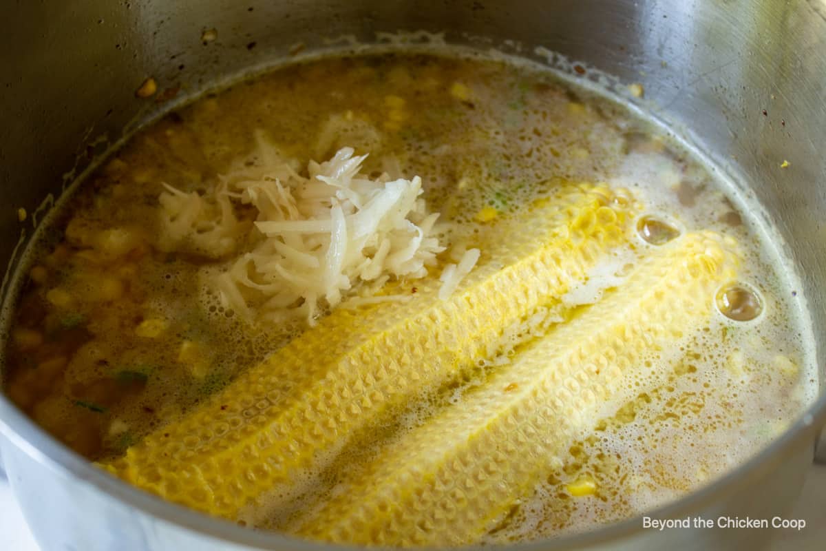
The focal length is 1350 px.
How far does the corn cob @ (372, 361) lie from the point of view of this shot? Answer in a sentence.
Relative to the camera, the corn cob @ (372, 361) sits at a depth of 14.7 inches.
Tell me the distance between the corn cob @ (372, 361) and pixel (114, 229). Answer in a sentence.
The actual distance between the corn cob @ (372, 361) and pixel (114, 229) is close to 4.1 inches.
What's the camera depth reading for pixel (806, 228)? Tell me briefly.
Pixel (806, 228) has a depth from the camera of 17.1 inches.
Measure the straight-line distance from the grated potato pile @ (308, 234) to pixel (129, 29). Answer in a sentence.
A straight line from the grated potato pile @ (308, 234) to pixel (129, 29) would be 4.2 inches long.
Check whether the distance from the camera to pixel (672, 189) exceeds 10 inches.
yes
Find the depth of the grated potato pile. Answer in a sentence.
Looking through the camera, the grated potato pile is about 15.7 inches away.
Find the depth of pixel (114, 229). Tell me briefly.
The image puts pixel (114, 229) at a depth of 16.7 inches.
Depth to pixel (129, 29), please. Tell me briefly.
Pixel (129, 29) has a depth from the camera of 17.7 inches.
